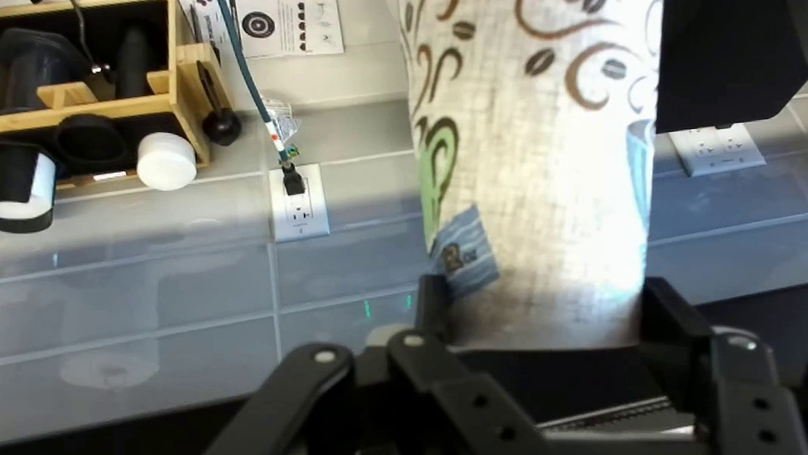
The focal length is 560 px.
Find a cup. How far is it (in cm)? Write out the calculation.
Position in the image: (539, 165)
Edges: (418, 161), (652, 161)
Span in the image = 652 − 418 = 234 px
Actual span ≈ 6.3 cm
Distance = focal length × actual span ÷ span in the image = 560 × 6.3 ÷ 234 = 15.1 cm
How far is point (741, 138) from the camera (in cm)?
84.5
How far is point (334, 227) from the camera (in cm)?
72.7
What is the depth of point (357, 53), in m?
0.865
